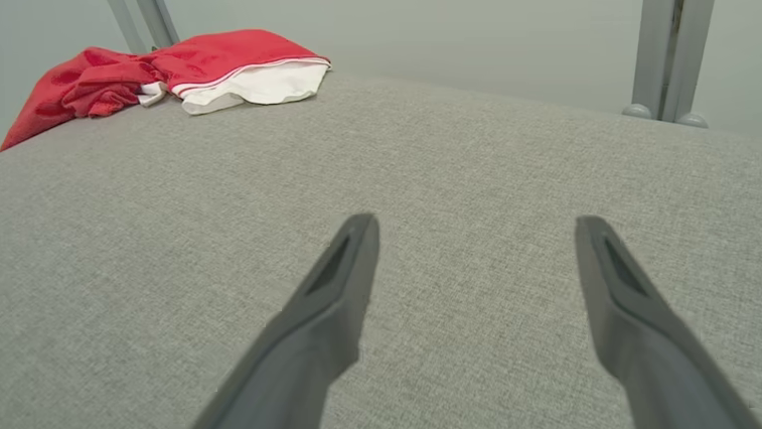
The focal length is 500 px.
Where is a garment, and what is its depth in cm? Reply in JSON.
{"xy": [229, 67], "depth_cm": 52.9}
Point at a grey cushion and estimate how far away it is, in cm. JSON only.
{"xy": [44, 309], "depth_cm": 26.3}
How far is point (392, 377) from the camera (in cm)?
20.4
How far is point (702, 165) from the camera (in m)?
0.314
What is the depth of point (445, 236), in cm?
27.1
